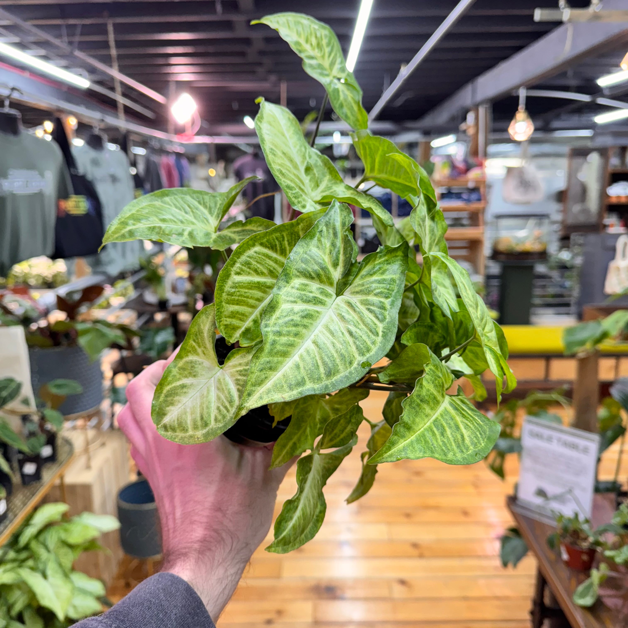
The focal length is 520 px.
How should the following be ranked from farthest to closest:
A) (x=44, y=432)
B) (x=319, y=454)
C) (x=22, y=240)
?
(x=22, y=240)
(x=44, y=432)
(x=319, y=454)

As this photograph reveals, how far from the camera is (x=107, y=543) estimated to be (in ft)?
7.82

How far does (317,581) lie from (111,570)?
95 centimetres

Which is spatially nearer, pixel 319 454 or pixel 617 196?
pixel 319 454

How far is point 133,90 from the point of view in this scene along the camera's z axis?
21.2 ft

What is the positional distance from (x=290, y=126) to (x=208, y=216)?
144 millimetres

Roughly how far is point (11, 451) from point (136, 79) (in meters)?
5.59

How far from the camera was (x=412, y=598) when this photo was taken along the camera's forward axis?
7.52ft

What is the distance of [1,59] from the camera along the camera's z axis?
458cm

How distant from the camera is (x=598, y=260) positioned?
6.88 meters

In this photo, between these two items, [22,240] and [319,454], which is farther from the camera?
[22,240]

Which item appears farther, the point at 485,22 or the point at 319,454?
the point at 485,22

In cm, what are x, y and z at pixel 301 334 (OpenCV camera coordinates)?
(-1, 2, 42)

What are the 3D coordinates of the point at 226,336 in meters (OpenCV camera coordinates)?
(-0.08, 0.02, 0.49)

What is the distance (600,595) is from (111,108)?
26.6 feet

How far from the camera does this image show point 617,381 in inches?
71.0

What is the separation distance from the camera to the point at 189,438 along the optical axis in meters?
0.51

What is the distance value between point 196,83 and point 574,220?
5.23m

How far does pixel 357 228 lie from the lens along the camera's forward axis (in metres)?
6.03

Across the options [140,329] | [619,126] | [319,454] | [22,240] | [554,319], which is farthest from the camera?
[619,126]

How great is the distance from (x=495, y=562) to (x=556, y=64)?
361 cm

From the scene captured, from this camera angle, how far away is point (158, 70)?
227 inches

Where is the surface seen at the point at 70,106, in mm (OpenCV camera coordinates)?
(-1139, -971, 2439)
